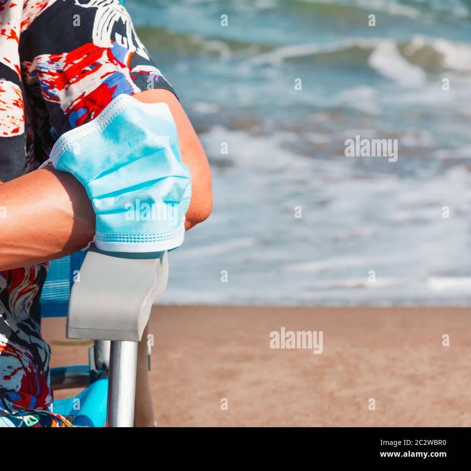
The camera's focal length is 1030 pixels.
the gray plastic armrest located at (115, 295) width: 0.06 metres
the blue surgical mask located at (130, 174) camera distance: 0.73 metres
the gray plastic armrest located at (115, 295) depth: 0.66 metres
